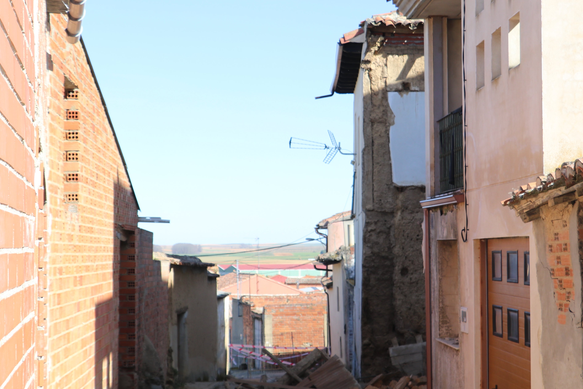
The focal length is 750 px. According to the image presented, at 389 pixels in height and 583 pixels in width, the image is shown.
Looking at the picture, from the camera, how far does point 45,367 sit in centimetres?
603

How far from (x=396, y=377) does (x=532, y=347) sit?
7.73m

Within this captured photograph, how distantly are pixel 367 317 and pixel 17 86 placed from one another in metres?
15.4

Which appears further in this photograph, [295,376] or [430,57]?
[295,376]

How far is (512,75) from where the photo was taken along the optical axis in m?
8.68

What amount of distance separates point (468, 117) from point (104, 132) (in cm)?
491

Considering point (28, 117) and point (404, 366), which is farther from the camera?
point (404, 366)

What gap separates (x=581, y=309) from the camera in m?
6.78

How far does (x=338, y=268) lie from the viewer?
24724mm

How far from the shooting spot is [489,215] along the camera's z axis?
949cm

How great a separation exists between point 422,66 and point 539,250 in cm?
1101

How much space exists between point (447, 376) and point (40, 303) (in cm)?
719

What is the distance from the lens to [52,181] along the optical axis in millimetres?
6551

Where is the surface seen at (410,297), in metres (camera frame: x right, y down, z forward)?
(2.80, 2.43, 17.39)

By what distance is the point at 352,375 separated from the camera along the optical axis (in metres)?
15.3

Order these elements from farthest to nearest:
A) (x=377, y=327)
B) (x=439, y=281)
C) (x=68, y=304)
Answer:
(x=377, y=327), (x=439, y=281), (x=68, y=304)

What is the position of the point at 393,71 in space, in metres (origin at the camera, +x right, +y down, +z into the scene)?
(2.44, -2.93, 17.93)

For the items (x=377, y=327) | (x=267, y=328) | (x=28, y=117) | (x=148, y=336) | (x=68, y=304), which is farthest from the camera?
(x=267, y=328)

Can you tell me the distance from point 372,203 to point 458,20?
630 cm

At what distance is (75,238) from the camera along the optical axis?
7463 millimetres

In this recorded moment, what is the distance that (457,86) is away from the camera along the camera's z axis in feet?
39.3

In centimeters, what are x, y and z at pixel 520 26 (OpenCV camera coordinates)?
(259, -190, 847)

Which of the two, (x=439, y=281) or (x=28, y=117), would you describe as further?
(x=439, y=281)
